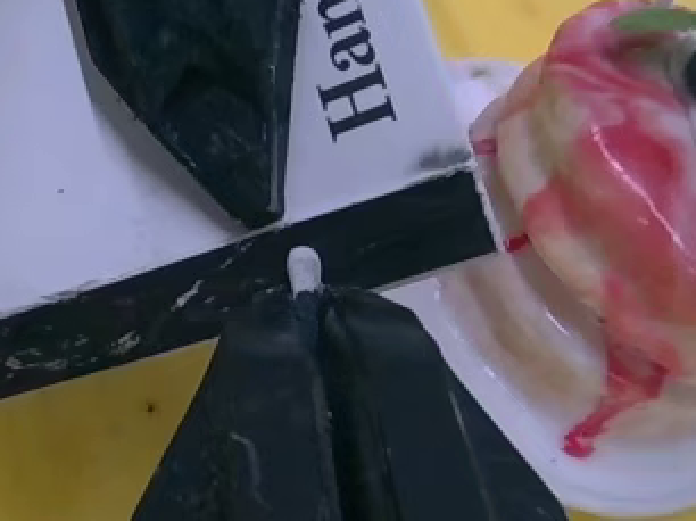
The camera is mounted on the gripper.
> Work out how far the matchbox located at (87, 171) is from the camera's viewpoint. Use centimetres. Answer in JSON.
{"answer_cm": 11.6}
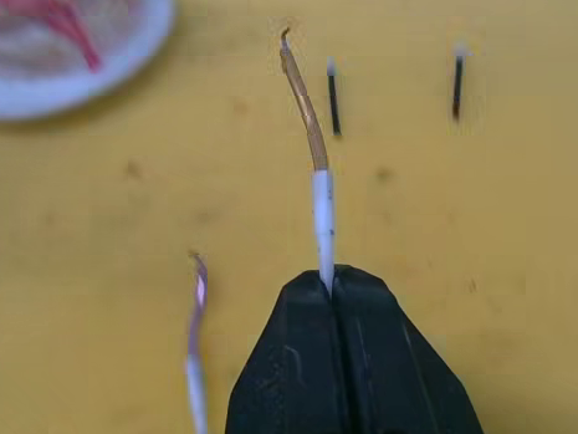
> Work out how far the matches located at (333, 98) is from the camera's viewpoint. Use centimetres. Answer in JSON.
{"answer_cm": 21.1}
